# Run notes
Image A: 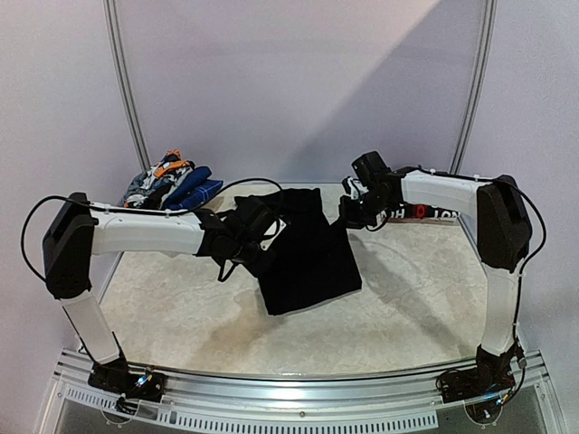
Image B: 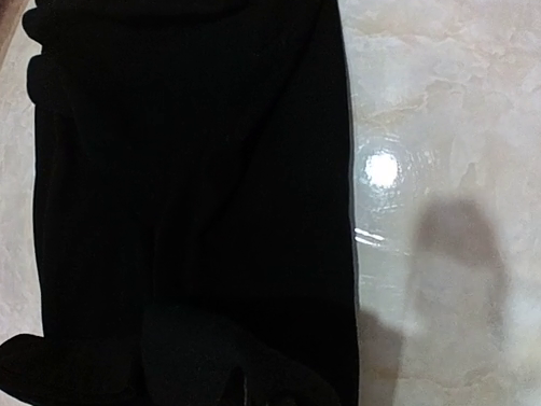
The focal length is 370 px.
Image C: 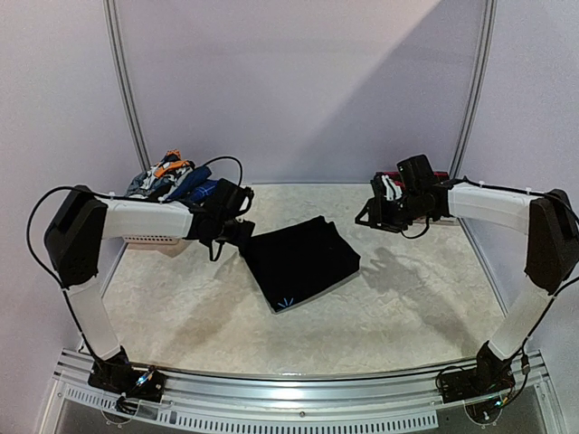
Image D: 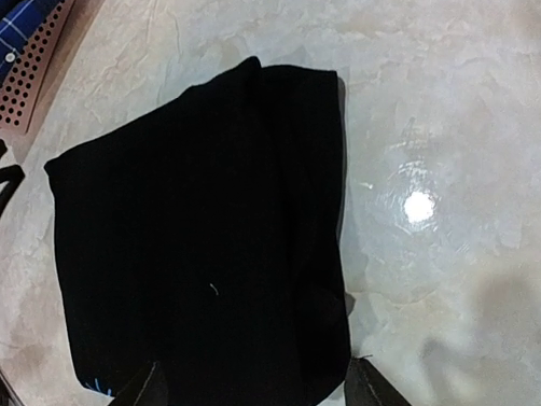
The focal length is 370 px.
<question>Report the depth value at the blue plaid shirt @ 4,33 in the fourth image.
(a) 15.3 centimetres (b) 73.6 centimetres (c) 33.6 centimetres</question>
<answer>(c)</answer>
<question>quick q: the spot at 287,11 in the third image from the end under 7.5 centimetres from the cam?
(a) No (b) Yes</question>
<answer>(a)</answer>
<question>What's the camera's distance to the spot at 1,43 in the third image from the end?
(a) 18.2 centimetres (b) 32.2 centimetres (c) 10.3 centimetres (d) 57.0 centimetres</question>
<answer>(b)</answer>
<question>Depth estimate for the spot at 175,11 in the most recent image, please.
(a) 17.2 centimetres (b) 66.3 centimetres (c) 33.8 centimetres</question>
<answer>(c)</answer>
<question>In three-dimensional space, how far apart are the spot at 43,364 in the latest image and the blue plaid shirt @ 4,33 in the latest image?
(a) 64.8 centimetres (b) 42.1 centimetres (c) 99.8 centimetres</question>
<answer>(b)</answer>
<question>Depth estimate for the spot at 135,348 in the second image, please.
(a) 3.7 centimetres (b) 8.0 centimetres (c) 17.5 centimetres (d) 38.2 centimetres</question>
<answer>(c)</answer>
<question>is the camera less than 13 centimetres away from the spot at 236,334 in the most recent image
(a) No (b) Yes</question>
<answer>(a)</answer>
